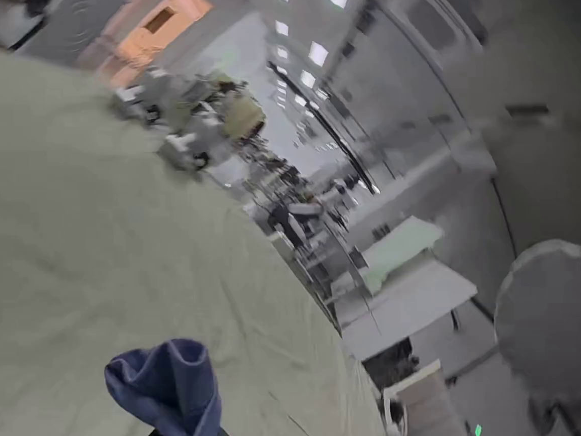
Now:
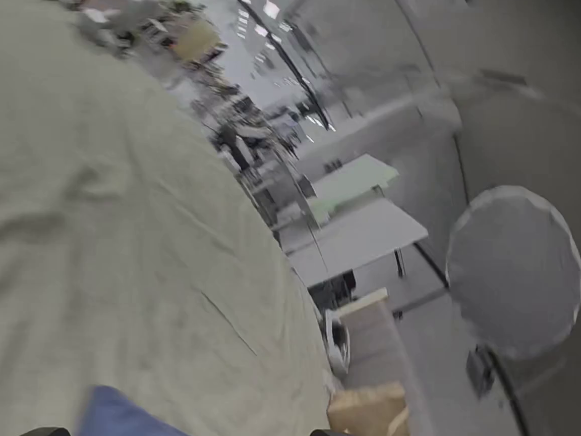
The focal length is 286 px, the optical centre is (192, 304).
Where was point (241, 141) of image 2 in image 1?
[293, 218]
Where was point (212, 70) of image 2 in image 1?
[258, 143]
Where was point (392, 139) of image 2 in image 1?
[435, 195]
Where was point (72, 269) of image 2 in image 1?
hidden
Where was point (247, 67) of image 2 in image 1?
[290, 136]
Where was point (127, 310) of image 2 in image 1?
out of view
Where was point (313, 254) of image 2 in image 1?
[368, 324]
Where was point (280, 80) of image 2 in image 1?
[321, 146]
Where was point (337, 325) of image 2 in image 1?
[394, 402]
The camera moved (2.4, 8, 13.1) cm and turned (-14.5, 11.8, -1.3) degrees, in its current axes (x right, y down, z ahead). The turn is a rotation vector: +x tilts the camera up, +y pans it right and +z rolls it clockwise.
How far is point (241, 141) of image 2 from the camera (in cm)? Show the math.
In image 1: (293, 218)
Lens distortion: too large to triangulate
Depth: about 363.0 cm
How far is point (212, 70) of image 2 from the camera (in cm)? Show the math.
In image 1: (258, 143)
Lens distortion: too large to triangulate
Depth: about 522.8 cm
